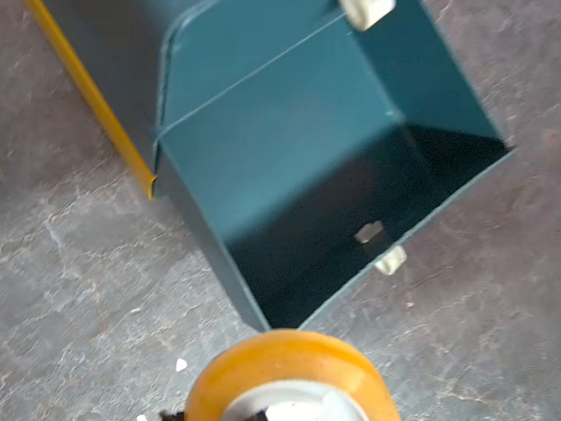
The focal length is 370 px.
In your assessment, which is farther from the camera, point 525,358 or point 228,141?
point 525,358

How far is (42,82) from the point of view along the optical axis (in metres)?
0.279

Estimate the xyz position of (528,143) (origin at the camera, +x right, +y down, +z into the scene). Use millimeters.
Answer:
(261, -66, 456)

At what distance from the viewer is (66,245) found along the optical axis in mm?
266

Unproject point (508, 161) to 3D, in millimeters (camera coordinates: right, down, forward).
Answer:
(235, -47, 442)

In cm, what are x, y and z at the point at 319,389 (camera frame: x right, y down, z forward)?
(0.8, 3.8, 8.6)

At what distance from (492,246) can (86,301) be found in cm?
39.3

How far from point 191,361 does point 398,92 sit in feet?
0.822

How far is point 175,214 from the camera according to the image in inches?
11.92

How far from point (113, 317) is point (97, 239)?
0.060 m

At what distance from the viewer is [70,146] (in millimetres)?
280

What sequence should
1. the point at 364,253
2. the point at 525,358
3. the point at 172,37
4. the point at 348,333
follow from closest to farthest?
the point at 172,37
the point at 364,253
the point at 348,333
the point at 525,358

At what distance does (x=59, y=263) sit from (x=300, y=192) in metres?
0.193

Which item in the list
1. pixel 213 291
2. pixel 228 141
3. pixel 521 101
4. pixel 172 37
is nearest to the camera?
pixel 172 37

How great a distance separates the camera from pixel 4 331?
0.241 meters

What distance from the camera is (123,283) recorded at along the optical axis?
0.913 feet

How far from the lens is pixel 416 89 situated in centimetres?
27.8

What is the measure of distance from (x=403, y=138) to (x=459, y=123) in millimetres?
40

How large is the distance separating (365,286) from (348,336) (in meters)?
0.045

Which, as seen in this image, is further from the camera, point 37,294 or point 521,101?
point 521,101

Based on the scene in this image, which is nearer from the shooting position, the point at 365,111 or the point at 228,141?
the point at 228,141

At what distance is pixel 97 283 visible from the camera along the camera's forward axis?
0.271m

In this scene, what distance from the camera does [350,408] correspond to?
89mm
